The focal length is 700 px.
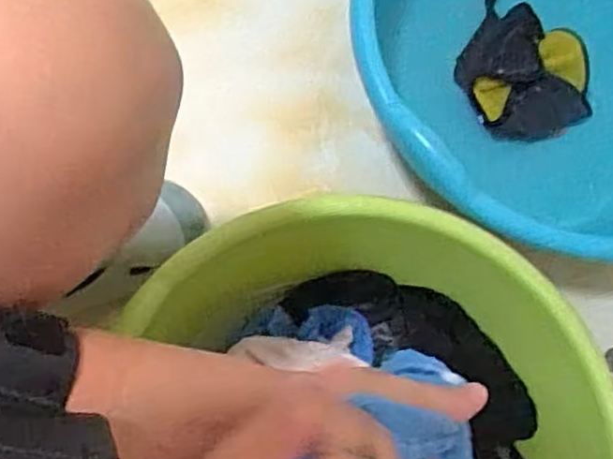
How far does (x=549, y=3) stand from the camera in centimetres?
83.7

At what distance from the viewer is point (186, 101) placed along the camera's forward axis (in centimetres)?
81.1

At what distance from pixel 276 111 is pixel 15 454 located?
24.90 inches

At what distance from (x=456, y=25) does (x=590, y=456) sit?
0.484m

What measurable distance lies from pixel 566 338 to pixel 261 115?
0.409 metres

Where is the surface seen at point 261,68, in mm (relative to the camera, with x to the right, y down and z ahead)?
(-53, -189, 830)

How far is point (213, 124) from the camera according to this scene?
31.80 inches

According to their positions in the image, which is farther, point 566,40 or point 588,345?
point 566,40

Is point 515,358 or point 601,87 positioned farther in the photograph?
point 601,87

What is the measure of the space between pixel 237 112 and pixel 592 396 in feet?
1.562

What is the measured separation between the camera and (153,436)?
0.925ft

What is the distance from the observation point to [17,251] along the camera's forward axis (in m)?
0.266

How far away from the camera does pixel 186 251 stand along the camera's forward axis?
603 mm

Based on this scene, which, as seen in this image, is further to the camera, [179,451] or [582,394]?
[582,394]

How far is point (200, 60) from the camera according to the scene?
825 mm

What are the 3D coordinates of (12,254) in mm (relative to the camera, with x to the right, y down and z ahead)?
(-112, 9, 266)

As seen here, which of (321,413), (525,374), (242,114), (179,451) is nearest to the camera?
(321,413)

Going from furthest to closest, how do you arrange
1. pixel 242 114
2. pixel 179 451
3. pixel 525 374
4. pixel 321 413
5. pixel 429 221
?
pixel 242 114
pixel 525 374
pixel 429 221
pixel 179 451
pixel 321 413

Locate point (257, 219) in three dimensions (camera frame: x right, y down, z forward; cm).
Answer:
(-4.3, -0.9, 61.2)

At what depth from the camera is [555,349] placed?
63.8 cm

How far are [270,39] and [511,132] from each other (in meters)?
0.300

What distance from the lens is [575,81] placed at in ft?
2.627

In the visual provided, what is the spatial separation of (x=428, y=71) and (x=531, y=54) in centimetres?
12.3
